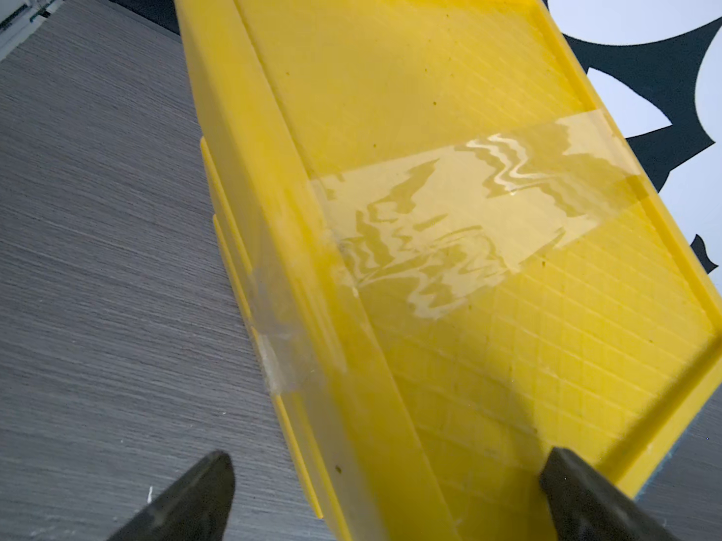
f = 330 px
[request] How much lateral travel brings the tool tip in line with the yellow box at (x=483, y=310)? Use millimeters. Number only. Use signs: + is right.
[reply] 31
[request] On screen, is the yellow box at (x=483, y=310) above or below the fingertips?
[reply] above
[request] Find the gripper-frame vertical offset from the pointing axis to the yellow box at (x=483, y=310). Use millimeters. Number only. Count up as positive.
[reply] 35
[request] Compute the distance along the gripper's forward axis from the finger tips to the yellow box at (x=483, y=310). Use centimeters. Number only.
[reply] 2.6
